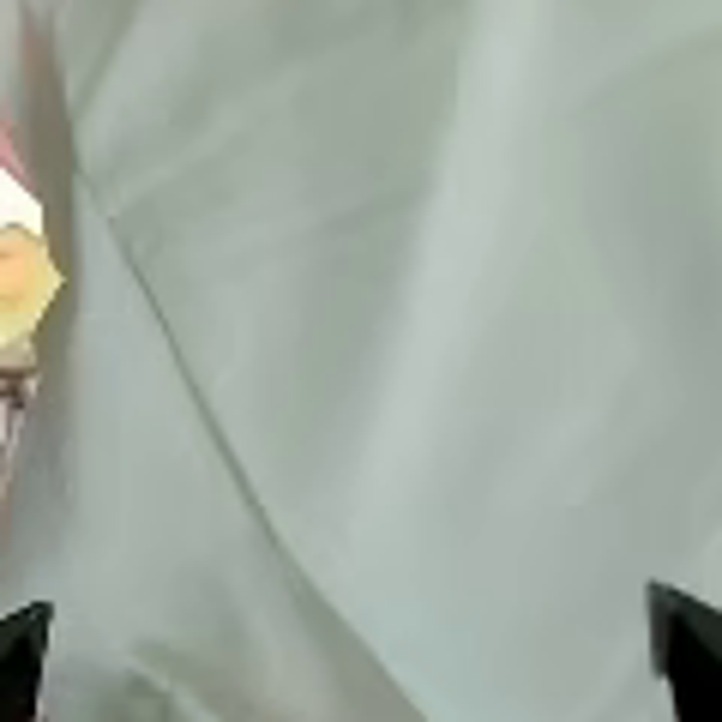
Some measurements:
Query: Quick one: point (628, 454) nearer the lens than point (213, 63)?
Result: no
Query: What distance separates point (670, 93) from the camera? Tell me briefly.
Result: 32.3 cm or so.
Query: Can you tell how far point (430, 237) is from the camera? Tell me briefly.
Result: Close to 30.7 cm.
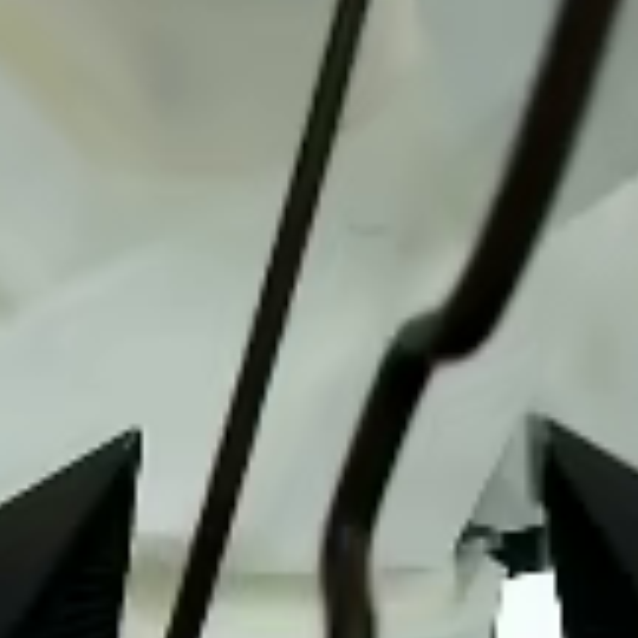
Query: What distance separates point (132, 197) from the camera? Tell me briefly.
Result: 33.1 cm or so.
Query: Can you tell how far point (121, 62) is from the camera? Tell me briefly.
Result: Close to 34.3 cm.
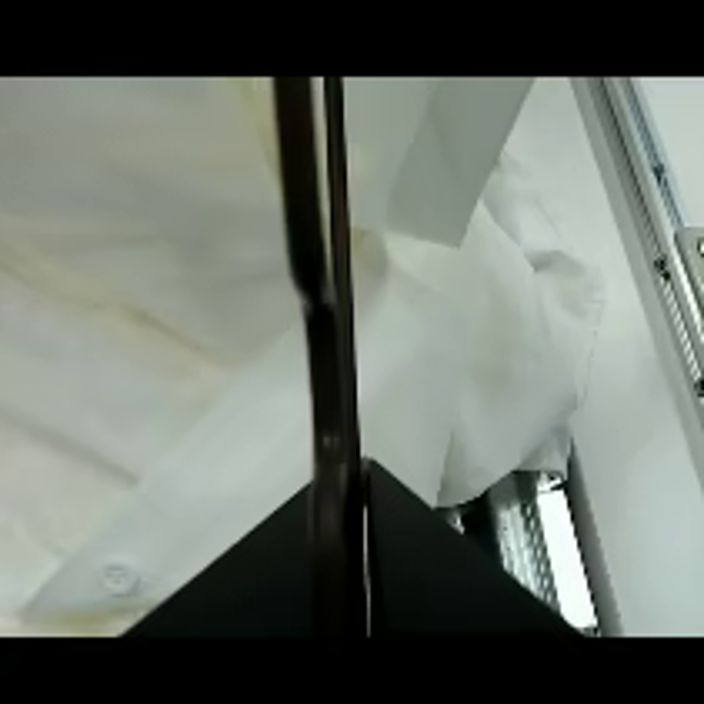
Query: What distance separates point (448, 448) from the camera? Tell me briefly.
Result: 30.2 cm or so.
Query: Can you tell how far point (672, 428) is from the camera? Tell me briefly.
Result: Close to 38.0 cm.
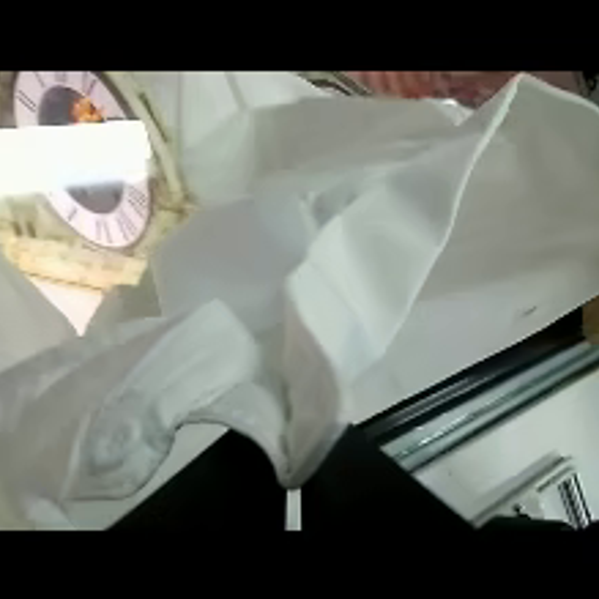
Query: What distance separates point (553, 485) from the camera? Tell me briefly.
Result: 76.6 cm or so.
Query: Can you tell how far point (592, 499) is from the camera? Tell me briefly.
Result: Close to 81.2 cm.
